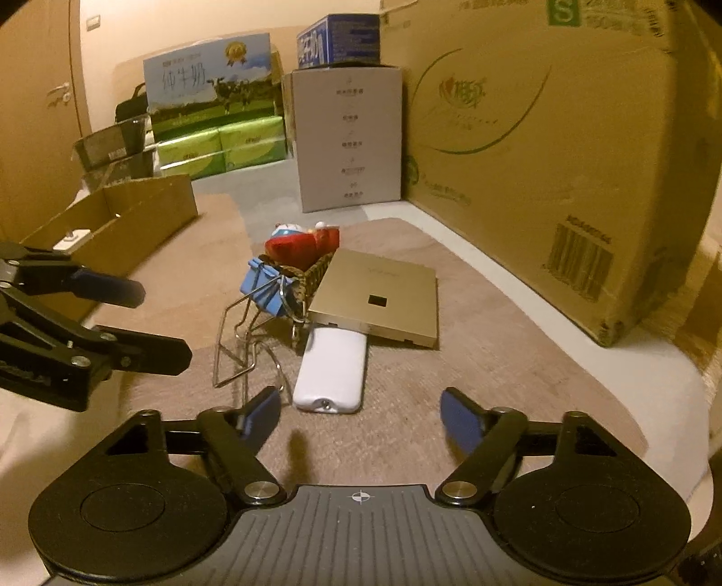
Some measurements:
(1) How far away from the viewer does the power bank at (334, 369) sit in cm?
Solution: 20.0 cm.
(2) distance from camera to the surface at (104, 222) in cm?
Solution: 44.4 cm.
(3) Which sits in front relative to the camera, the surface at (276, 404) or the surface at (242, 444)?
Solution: The surface at (242, 444).
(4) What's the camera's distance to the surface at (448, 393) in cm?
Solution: 12.2 cm.
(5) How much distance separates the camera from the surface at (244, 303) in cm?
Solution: 26.8 cm.
